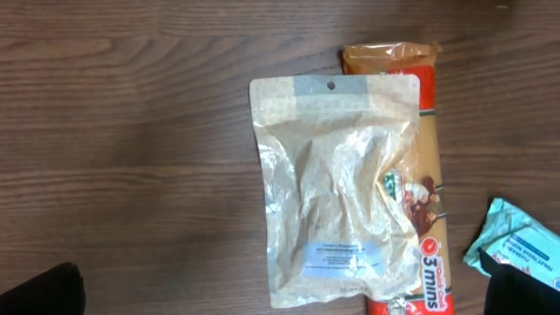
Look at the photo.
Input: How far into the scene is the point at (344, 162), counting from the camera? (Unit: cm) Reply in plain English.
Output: About 34.8 cm.
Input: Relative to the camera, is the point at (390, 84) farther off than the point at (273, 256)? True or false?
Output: False.
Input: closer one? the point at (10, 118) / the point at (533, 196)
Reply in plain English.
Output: The point at (10, 118) is in front.
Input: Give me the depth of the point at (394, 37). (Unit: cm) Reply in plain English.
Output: That's 39.5 cm.
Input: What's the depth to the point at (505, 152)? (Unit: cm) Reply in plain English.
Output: The depth is 41.8 cm.
